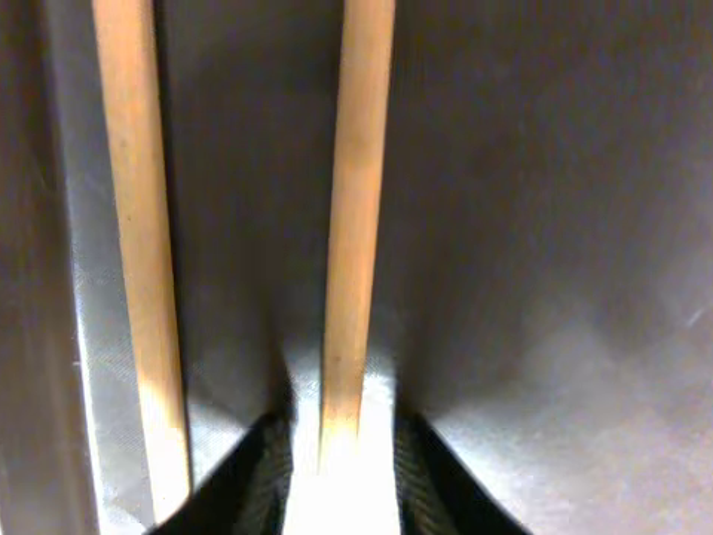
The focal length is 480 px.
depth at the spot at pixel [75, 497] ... 3.9 inches.
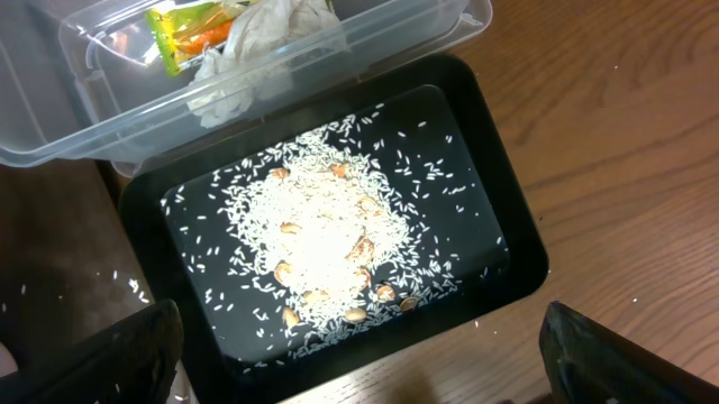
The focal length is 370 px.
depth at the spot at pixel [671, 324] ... 11.7 inches.
